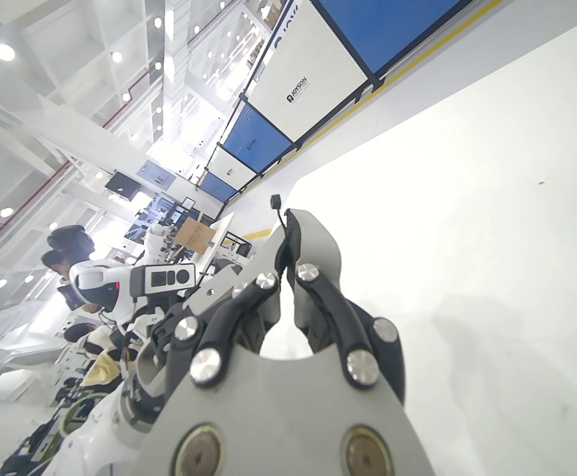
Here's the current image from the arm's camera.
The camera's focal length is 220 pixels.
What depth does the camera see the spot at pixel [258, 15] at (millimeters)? Around 4251 millimeters.
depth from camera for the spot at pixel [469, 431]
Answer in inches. It's roughly 5.8 inches from the lens.
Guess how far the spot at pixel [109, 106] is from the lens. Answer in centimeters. Its depth is about 424.5 centimeters.
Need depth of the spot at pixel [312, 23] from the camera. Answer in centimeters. Looks like 183.7 centimeters.
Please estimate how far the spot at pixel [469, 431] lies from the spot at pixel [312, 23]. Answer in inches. About 103.4 inches apart.
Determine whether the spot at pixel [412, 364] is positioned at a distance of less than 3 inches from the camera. nope
